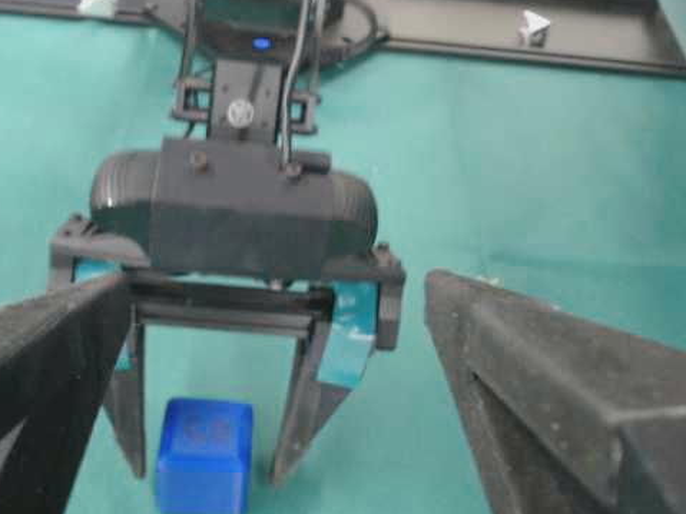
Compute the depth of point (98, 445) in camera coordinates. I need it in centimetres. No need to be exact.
~44 centimetres.
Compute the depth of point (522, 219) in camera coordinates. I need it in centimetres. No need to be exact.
~62 centimetres.
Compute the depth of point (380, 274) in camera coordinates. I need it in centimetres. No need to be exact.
~33 centimetres.
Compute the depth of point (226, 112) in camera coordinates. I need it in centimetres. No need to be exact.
~32 centimetres.
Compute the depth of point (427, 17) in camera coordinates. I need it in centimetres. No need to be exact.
~79 centimetres.
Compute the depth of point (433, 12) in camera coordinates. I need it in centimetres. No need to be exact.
~80 centimetres.
